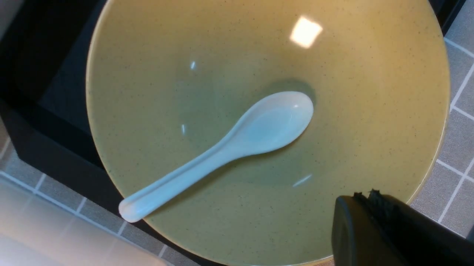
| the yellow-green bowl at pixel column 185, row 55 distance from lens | 24.7 centimeters |
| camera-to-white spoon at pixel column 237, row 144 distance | 25.2 centimeters |
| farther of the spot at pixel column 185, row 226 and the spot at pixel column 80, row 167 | The spot at pixel column 80, row 167 |
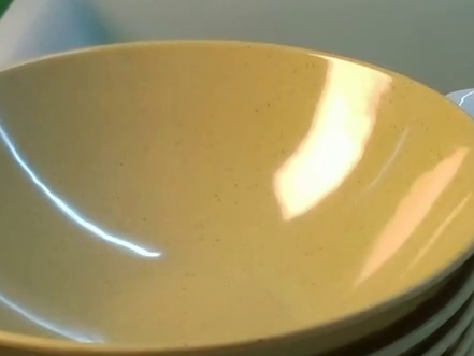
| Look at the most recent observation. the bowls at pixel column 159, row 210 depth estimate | 42.3 centimeters |
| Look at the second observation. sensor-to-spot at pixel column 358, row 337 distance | 26.0 centimeters |
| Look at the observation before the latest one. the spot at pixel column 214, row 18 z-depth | 24.7 centimeters |
